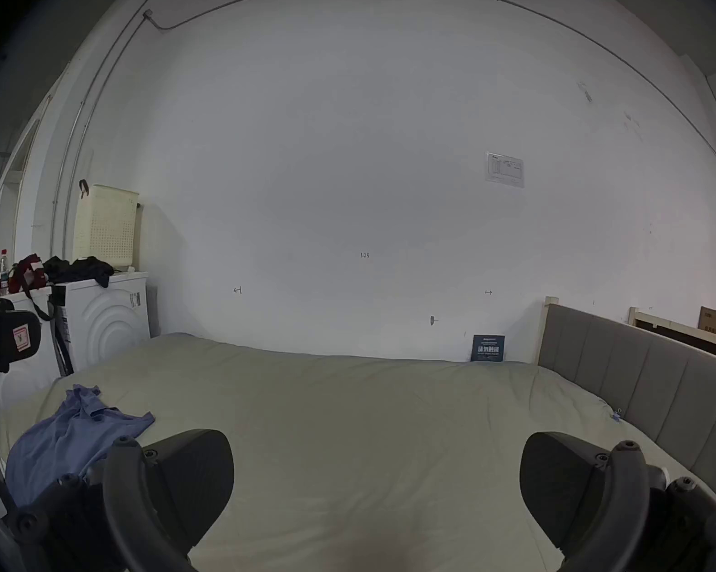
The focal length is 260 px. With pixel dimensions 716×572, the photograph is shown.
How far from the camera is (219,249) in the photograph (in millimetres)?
1222

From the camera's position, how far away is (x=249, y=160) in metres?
1.177

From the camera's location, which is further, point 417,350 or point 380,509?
point 417,350

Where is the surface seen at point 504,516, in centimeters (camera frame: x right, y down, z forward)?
(25.2, 40.6, 27.8)

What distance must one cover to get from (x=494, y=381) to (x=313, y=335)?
0.827 metres

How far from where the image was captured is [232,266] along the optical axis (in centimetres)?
122.2

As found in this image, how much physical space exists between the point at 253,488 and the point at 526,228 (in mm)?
1429

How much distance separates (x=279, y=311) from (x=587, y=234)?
1711 millimetres

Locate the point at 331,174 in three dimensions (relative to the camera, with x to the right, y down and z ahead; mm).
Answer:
(-129, -527, 1149)

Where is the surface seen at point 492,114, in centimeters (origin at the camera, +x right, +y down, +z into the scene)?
(67.7, -93.0, 105.1)

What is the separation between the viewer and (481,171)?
1087mm

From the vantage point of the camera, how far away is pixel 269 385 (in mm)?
786

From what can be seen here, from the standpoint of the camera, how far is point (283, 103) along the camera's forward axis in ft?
3.734

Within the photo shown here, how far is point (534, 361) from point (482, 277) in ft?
1.789

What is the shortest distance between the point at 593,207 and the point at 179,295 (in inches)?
95.36

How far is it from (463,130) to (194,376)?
1579 millimetres

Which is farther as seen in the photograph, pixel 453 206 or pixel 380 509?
pixel 453 206

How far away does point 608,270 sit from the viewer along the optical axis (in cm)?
103.3

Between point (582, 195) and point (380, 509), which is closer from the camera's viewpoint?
point (380, 509)

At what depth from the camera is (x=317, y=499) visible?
0.349 meters

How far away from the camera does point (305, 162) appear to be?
1156 millimetres
